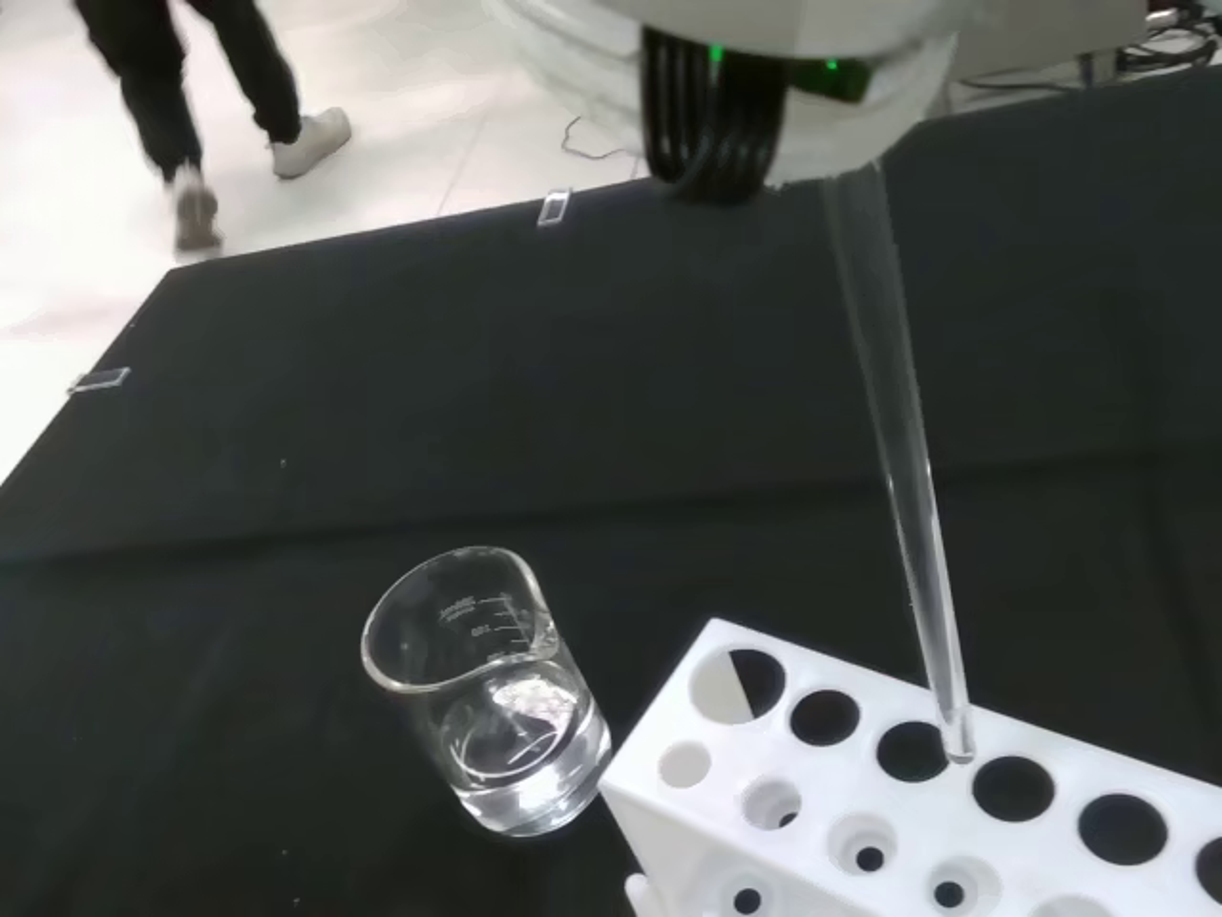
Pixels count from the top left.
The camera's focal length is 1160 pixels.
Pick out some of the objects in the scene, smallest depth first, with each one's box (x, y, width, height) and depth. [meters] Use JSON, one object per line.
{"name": "white test tube rack", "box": [601, 619, 621, 298], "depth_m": 0.345}
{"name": "glass beaker", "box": [361, 546, 250, 291], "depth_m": 0.478}

